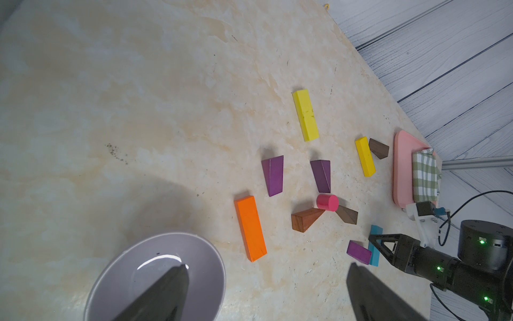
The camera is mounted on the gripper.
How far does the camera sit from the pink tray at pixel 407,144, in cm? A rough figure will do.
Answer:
57cm
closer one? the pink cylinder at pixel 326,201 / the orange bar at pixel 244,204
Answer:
the orange bar
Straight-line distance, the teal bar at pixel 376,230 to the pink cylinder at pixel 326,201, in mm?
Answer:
215mm
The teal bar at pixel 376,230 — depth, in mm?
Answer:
450mm
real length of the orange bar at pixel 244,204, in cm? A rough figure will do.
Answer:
9cm
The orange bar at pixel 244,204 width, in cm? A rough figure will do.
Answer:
3cm
